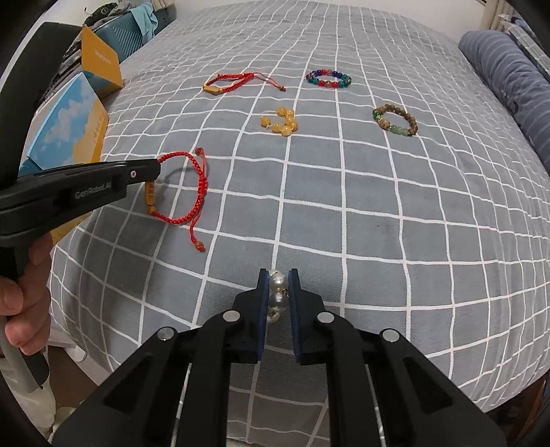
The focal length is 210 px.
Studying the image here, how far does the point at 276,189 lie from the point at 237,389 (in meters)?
0.154

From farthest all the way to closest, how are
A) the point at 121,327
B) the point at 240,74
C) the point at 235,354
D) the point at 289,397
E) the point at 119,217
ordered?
the point at 240,74 → the point at 119,217 → the point at 121,327 → the point at 289,397 → the point at 235,354

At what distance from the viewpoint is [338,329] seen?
0.215ft

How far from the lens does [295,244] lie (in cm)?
15.1

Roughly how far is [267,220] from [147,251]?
0.342 ft

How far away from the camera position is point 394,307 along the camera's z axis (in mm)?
123

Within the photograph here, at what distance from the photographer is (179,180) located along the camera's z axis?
0.182 metres

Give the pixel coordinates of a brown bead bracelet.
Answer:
(395, 120)

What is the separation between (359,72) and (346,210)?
0.944 ft

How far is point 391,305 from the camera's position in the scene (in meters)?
0.125

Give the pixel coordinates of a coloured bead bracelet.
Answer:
[328,78]

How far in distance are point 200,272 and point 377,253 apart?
131 millimetres

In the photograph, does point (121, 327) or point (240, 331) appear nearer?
point (240, 331)

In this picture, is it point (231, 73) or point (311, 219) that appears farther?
point (231, 73)

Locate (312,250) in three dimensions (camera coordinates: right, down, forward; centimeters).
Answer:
(2.3, 1.9, 14.9)

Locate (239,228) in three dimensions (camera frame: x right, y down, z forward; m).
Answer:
(-0.031, 0.004, 0.160)

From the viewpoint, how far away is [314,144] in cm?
18.8

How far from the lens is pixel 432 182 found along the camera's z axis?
166 millimetres

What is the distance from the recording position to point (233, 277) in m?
0.143
